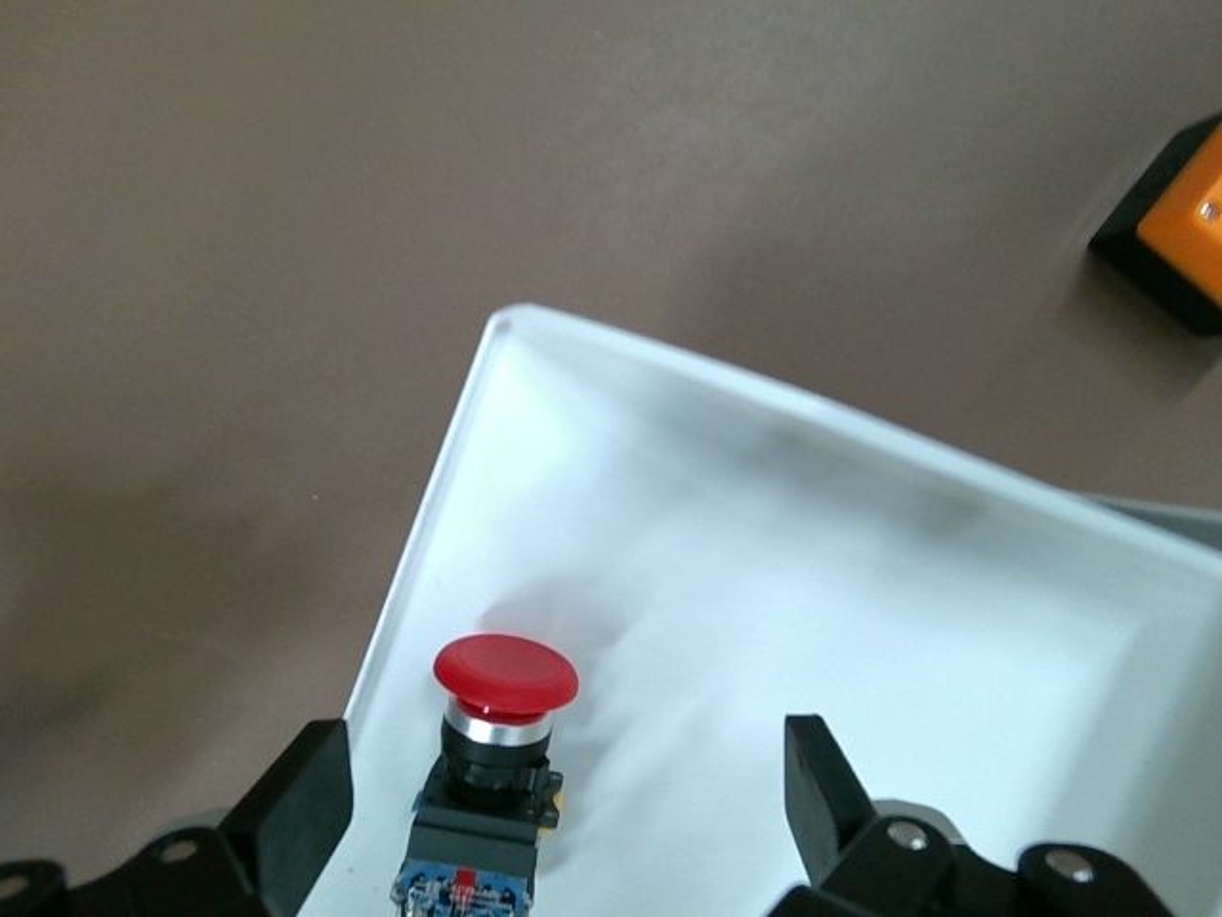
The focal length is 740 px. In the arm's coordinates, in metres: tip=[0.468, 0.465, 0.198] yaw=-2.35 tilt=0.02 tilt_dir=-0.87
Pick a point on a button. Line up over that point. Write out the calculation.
Button: pixel (501, 725)
Going straight down, the gripper lands at: (572, 685)
Error right in the picture ≈ -0.018 m
Error up in the picture ≈ -0.008 m
Picture right, in the arm's axes = (cos(yaw), sin(yaw)) = (cos(-2.35), sin(-2.35)) = (-0.703, -0.711)
Picture up, in the arm's axes = (-sin(yaw), cos(yaw)) = (0.711, -0.703)
Move = error right × picture right + error up × picture up = -0.018 × (-0.703, -0.711) + (-0.008) × (0.711, -0.703) = (0.007, 0.018) m
Target = tip + move = (0.468, 0.465) + (0.007, 0.018) = (0.475, 0.483) m
Length of the move = √(0.007² + 0.018²) = 0.019 m
Lined up before the move (within 0.02 m)? 0.019 < 0.02, so yes
